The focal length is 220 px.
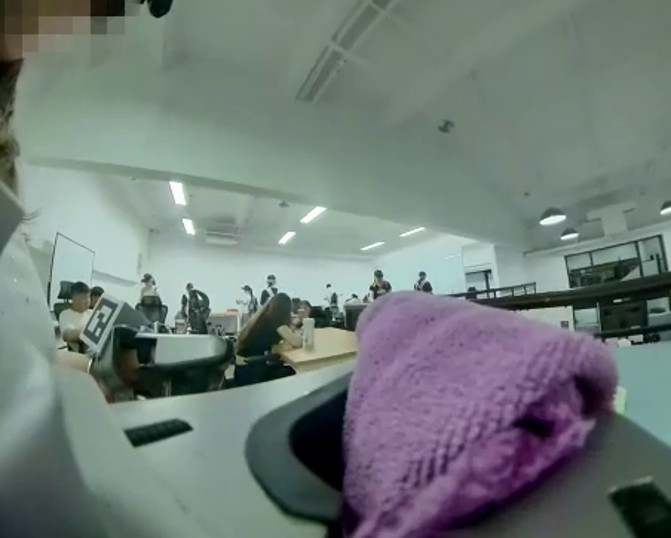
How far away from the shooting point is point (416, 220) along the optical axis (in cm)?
326.6

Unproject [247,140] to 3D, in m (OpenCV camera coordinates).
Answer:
(-1.019, -1.357, 2.237)

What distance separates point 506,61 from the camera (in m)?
1.46

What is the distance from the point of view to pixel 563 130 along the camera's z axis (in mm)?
1955

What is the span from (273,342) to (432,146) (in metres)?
3.65

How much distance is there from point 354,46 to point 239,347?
2.91 m

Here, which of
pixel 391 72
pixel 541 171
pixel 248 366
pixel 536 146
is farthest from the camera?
pixel 541 171

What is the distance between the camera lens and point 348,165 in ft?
9.04

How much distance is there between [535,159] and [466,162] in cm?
134.6

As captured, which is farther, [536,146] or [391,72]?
[536,146]

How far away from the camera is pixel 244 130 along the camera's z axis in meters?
2.22

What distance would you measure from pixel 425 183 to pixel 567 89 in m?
2.60

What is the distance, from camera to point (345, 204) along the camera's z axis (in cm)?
279.0

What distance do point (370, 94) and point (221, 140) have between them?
190.4 centimetres

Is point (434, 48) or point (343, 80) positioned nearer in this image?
point (434, 48)

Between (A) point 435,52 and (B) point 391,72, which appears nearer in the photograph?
(A) point 435,52

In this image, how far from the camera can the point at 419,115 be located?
2.63m

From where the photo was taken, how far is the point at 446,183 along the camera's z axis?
11.243ft

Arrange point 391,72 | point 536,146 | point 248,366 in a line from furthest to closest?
point 536,146
point 391,72
point 248,366

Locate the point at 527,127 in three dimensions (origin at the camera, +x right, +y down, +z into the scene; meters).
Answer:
(2.835, -2.185, 2.206)

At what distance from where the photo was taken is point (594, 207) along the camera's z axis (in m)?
3.08

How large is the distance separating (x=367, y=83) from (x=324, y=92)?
1.898 feet

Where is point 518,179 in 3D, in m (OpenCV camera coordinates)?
(3.647, -1.819, 3.339)
